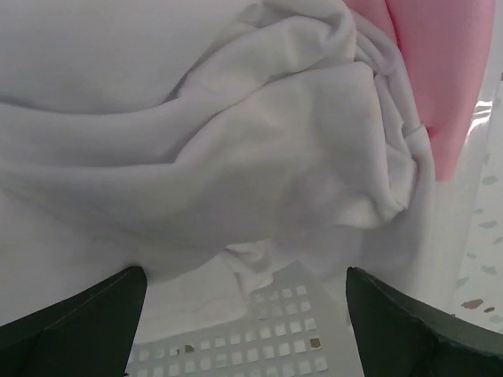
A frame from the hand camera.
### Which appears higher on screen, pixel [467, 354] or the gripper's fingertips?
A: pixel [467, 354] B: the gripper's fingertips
B

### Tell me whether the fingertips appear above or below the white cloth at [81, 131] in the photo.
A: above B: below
B

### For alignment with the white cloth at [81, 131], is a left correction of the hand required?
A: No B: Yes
B

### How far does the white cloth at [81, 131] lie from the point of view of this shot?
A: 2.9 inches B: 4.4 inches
B

